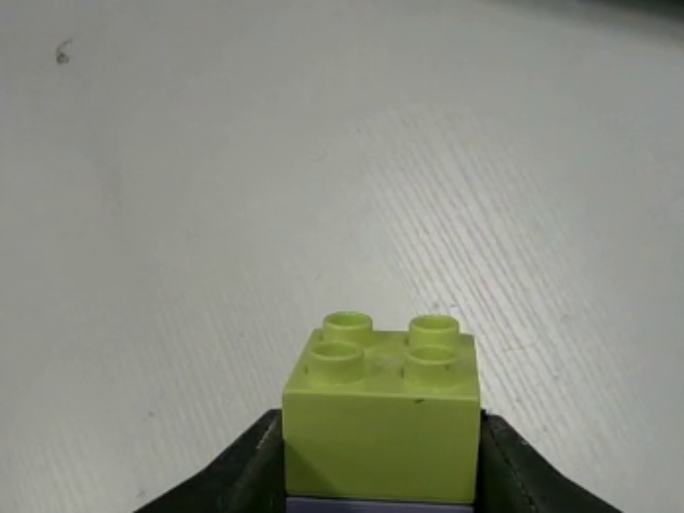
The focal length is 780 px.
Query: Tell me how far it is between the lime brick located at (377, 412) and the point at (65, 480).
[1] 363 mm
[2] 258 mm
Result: 2
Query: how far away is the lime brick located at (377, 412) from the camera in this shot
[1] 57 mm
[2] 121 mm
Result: 2
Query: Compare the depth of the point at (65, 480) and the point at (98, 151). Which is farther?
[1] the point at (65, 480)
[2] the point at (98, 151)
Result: 2
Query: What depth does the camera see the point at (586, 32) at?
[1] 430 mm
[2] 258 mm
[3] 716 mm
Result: 1
